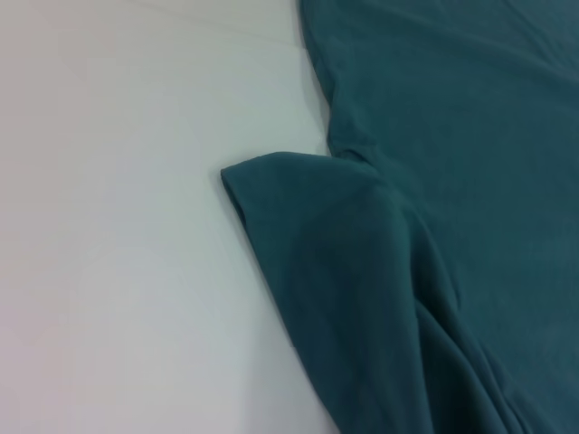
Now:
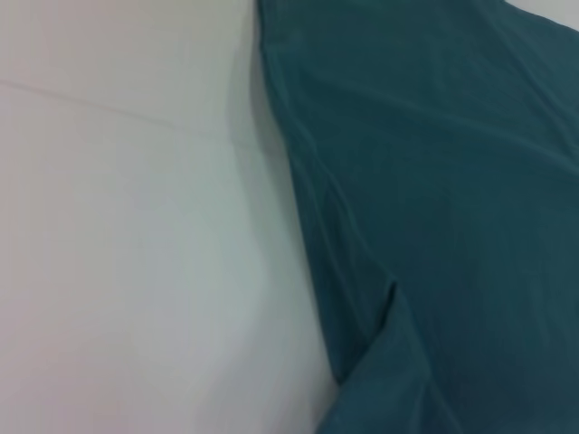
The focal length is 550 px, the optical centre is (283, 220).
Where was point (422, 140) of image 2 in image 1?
[438, 49]
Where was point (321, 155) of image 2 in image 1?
[366, 58]
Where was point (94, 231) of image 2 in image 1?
[219, 107]
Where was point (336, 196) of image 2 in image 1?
[384, 88]
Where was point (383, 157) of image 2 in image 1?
[411, 60]
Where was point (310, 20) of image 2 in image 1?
out of view
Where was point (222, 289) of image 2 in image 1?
[318, 150]
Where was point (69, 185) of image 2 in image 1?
[191, 75]
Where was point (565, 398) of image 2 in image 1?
[573, 227]
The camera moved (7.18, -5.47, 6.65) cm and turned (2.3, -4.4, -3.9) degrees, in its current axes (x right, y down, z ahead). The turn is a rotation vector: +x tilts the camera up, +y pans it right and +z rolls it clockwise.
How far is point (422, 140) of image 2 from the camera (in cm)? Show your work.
Match in image 1: (438, 49)
Lens distortion: small
Without the rotation = (438, 49) rotated by (-2.3, 4.4, 3.9) degrees = (493, 81)
Shift in x = 493 − 422 = 71 px
Pixels from centre = 493 − 283 = 210 px
Depth = (focal length × move right − pixels from centre × move ahead) ÷ shift = (550 × 7.18 − 210 × 6.65) ÷ 71 = (3949 − 1396.5) ÷ 71 = 2552.5 ÷ 71 = 36.0 cm
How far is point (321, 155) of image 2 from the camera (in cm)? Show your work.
Match in image 1: (366, 58)
Lens distortion: small
Without the rotation = (366, 58) rotated by (-2.3, 4.4, 3.9) degrees = (419, 87)
Shift in x = 419 − 321 = 98 px
Pixels from centre = 419 − 283 = 136 px
Depth = (focal length × move right − pixels from centre × move ahead) ÷ shift = (550 × 7.18 − 136 × 6.65) ÷ 98 = (3949 − 904.4) ÷ 98 = 3044.6 ÷ 98 = 31.1 cm
